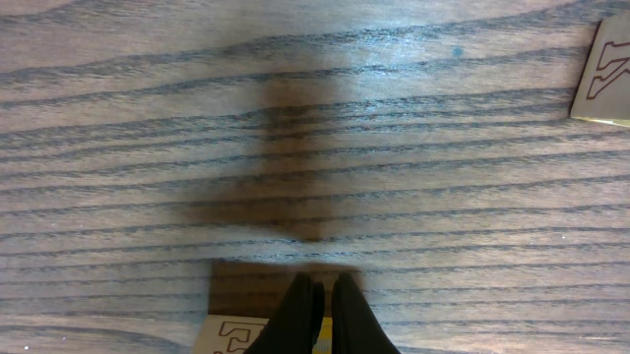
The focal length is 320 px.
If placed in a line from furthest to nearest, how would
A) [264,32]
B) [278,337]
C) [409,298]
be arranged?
[409,298] → [264,32] → [278,337]

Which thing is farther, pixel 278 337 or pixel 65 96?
pixel 65 96

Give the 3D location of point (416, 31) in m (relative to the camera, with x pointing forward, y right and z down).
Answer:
(0.098, 0.031, -0.045)

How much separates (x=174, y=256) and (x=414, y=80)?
0.100 meters

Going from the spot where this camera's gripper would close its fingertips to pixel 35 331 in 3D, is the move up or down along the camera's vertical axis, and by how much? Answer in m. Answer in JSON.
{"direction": "down", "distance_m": 0.023}

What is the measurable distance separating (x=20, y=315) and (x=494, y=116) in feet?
0.591

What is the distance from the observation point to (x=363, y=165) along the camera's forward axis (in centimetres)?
10.7

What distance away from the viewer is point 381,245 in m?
0.113

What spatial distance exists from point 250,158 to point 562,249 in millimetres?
117

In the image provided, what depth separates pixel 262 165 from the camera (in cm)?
10.5

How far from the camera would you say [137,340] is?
119 millimetres

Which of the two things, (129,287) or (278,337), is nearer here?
(278,337)

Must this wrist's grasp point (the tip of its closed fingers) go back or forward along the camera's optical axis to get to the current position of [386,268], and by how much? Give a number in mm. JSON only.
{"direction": "forward", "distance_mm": 20}

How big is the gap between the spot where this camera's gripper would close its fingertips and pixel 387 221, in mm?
35

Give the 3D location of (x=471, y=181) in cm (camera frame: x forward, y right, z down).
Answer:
(10.9, 5.3, 0.1)

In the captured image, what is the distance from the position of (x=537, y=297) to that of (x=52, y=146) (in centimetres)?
17.9

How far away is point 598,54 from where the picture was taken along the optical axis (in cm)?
9.7

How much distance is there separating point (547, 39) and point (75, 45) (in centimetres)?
14.5

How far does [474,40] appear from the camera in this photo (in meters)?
0.099

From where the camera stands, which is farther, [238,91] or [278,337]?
[238,91]

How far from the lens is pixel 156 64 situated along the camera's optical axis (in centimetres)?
9.7

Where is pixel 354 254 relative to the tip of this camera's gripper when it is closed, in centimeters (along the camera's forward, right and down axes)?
(1.8, 1.5, -0.7)

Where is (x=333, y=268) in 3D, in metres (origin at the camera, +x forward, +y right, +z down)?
(0.115, 0.006, 0.033)

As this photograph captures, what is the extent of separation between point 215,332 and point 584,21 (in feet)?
0.512

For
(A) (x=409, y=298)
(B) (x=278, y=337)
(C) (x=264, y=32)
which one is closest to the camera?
(B) (x=278, y=337)

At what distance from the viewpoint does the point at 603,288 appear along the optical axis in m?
0.120

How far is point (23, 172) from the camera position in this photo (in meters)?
0.103
